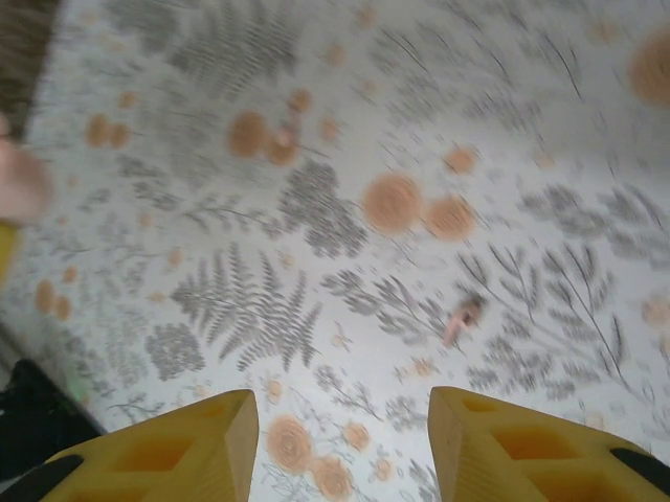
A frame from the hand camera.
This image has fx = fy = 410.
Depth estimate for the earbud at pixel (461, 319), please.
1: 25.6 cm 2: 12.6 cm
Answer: 1
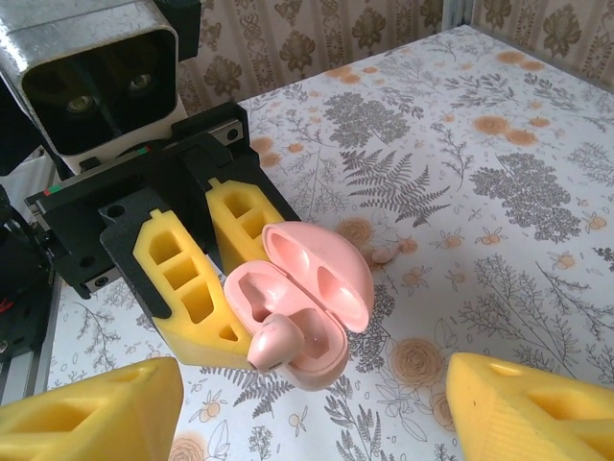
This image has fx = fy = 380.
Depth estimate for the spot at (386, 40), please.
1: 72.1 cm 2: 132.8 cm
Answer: 1
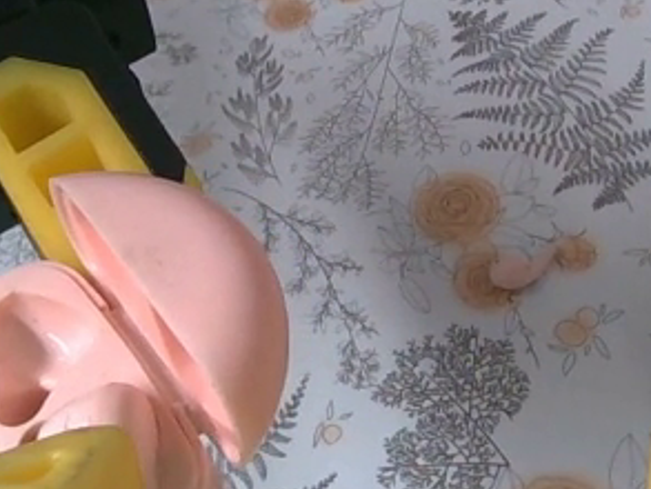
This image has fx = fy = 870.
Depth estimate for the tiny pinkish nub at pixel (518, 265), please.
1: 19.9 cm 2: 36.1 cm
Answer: 2
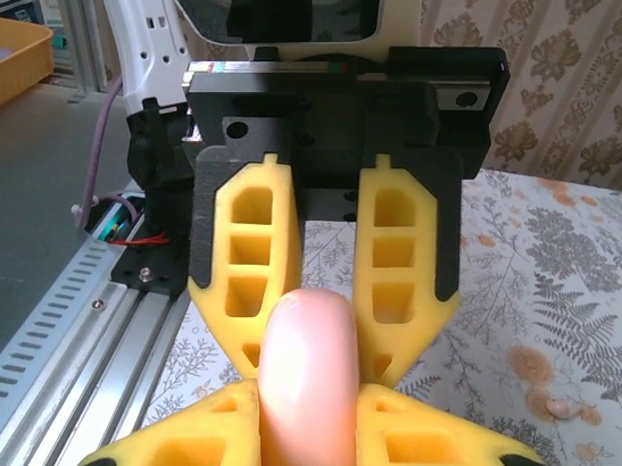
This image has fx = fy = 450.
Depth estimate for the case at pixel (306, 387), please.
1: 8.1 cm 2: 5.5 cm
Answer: 1
